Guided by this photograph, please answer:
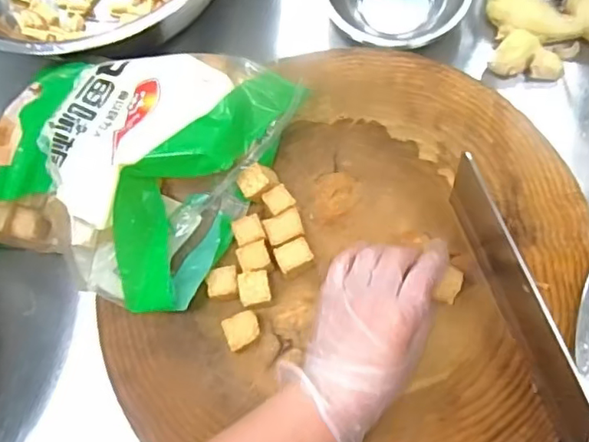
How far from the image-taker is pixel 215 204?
1.639 feet

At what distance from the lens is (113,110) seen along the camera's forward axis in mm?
494

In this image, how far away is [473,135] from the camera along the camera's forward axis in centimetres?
50.2

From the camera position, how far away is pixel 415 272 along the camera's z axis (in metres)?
0.423

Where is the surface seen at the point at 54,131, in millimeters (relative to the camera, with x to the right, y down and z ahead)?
(-197, -74, 491)

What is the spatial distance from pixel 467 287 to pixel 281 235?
0.512 feet

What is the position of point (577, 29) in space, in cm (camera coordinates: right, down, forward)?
(30.3, -20.5, 58.9)

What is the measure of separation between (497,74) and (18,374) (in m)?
0.570

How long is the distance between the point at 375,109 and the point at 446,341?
21.5 centimetres

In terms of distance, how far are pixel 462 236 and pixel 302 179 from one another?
0.482 feet

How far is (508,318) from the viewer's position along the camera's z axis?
0.447 meters

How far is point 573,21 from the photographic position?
1.922 feet

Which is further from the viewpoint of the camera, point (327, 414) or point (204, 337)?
point (204, 337)

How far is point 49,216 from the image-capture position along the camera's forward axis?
1.754 ft

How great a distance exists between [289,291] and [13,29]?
48.4 centimetres

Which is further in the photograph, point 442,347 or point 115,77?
point 115,77

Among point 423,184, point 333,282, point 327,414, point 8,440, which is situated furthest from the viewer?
point 8,440

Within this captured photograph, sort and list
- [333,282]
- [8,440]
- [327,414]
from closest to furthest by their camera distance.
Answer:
[327,414], [333,282], [8,440]

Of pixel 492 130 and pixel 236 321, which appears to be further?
pixel 492 130

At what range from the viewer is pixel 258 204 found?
50.2 centimetres

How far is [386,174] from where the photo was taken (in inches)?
19.85

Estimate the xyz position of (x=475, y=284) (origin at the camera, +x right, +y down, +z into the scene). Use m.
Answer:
(0.147, 0.051, 0.459)

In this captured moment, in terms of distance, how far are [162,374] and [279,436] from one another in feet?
0.475
